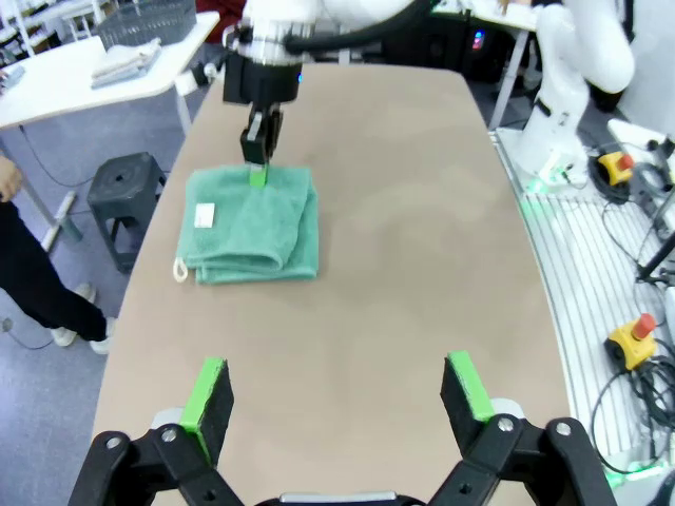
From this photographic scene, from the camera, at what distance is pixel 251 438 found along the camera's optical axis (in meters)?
0.388

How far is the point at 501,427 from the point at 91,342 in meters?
1.619

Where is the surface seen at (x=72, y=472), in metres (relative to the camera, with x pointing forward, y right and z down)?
(1.050, -1.010, 0.813)

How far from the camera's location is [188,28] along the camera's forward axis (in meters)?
1.013

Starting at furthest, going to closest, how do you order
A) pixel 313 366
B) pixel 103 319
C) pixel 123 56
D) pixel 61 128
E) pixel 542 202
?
pixel 61 128 → pixel 103 319 → pixel 123 56 → pixel 542 202 → pixel 313 366

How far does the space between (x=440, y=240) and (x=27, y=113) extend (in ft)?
3.899

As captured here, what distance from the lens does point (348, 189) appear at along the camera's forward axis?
60.4cm

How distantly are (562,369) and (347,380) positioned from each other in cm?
28.6

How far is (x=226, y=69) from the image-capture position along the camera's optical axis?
0.408 m

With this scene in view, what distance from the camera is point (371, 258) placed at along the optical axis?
1.734ft

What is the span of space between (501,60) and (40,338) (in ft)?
10.865

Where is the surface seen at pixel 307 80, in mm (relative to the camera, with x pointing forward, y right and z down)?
(804, -65, -410)

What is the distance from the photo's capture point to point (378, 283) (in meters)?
0.506

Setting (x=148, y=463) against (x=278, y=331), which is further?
(x=278, y=331)

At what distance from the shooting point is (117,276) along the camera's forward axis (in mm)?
1546

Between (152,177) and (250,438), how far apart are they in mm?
1243

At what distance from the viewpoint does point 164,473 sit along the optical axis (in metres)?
0.089

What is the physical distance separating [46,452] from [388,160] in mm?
1624

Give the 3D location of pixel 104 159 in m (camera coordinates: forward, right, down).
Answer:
(2.005, -1.422, -0.623)

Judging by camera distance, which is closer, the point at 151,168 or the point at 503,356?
the point at 503,356

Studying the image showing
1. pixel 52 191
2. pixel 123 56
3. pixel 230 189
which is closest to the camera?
pixel 230 189

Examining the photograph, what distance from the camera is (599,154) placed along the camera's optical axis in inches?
33.96
